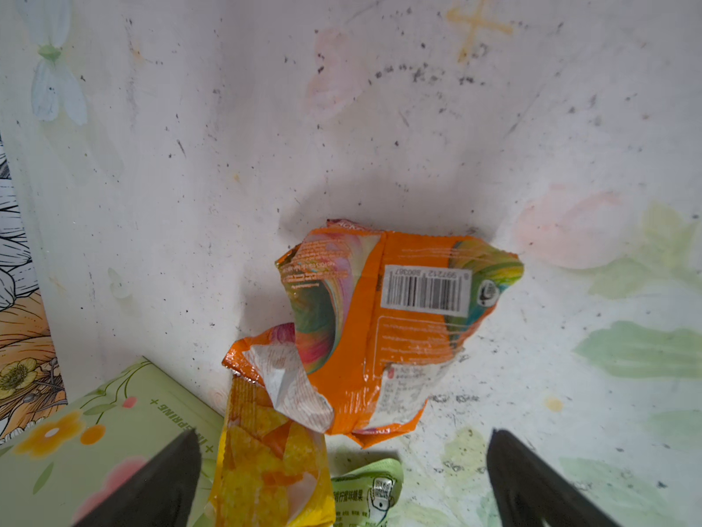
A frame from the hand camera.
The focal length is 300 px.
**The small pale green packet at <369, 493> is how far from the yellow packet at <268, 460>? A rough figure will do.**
approx. 9 cm

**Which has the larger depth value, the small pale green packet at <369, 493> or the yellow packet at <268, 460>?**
the small pale green packet

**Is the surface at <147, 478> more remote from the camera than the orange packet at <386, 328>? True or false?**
false

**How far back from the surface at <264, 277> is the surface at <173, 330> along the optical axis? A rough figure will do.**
approx. 7 cm

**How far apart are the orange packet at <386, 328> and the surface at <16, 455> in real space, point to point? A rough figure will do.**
approx. 31 cm

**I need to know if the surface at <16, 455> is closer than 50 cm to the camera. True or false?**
true

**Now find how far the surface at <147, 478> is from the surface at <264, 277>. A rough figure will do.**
approx. 15 cm

